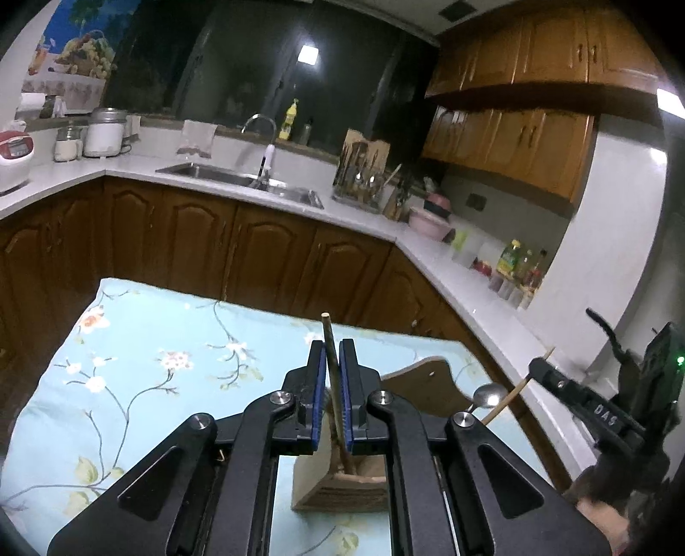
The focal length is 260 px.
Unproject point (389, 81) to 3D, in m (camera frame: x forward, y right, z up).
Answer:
(1.406, 0.411, 1.381)

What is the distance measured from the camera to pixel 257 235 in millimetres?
1091

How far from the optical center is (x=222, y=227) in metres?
1.051

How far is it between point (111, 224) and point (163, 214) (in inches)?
12.53

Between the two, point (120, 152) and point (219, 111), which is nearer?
point (120, 152)

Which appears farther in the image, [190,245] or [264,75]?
[264,75]

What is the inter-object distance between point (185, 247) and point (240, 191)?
36.3cm

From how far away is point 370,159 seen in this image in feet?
4.402

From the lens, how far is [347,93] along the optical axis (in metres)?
1.428

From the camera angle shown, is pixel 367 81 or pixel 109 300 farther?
pixel 367 81

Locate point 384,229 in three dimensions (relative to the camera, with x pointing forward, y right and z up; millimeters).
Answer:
(1242, 262, 249)

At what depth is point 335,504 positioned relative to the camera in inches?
6.94

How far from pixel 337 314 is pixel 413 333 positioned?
53.3 centimetres

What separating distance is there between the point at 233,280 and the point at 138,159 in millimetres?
949

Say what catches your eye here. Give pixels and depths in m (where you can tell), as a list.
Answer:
- wooden utensil holder [343,488]: 0.147 m
- lighter chopstick [510,400]
- floral tablecloth [141,364]: 0.268 m
- metal spoon [488,396]: 0.201 m
- dark wooden chopstick [331,355]

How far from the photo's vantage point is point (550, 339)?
24.43 inches

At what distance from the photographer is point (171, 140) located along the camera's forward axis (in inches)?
49.47

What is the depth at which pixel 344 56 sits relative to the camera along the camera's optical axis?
130.0 cm
